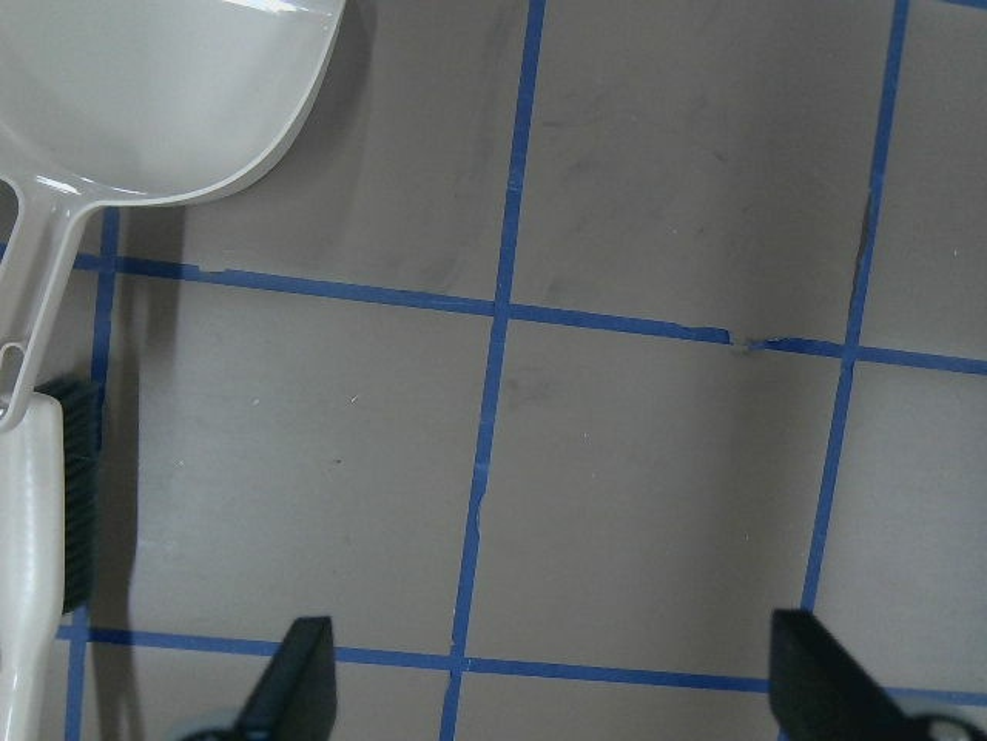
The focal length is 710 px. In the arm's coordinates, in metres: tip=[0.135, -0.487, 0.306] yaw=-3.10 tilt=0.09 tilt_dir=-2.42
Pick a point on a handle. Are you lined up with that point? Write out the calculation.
Handle: pixel (42, 246)
Where the gripper would land: (483, 444)
Error right in the image ≈ -0.231 m
Error up in the image ≈ 0.120 m
Image right, in the arm's axes = (cos(yaw), sin(yaw)) = (cos(-3.10), sin(-3.10)) = (-0.999, -0.042)
Image up, in the arm's axes = (-sin(yaw), cos(yaw)) = (0.042, -0.999)
Move = error right × image right + error up × image up = -0.231 × (-0.999, -0.042) + 0.120 × (0.042, -0.999) = (0.236, -0.110) m
Goal = tip + move = (0.135, -0.487) + (0.236, -0.110) = (0.371, -0.597) m
Distance to move = √(0.236² + (-0.110)²) = 0.260 m
Lined up (within 0.02 m)? 0.260 ≥ 0.02, so no
